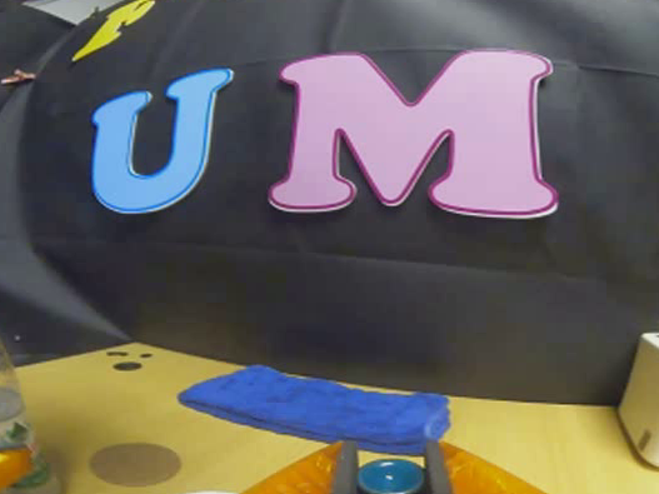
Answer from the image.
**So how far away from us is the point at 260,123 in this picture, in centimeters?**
62 cm

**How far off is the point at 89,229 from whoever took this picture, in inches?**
30 in

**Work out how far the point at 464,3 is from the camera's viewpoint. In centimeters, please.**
53 cm

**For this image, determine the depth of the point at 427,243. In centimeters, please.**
51 cm

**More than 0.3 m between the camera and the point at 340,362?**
yes

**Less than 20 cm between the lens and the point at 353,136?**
no

